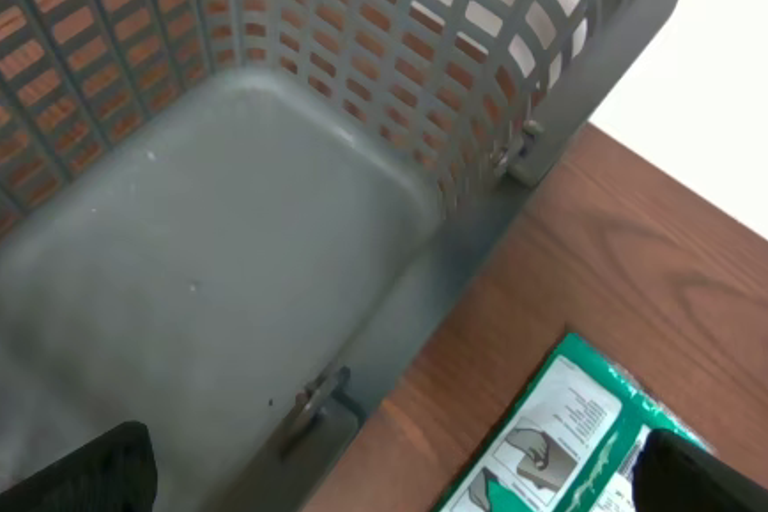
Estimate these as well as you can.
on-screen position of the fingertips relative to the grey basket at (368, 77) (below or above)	below
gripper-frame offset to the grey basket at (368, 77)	left 2.4cm, up 0.2cm, forward 38.1cm
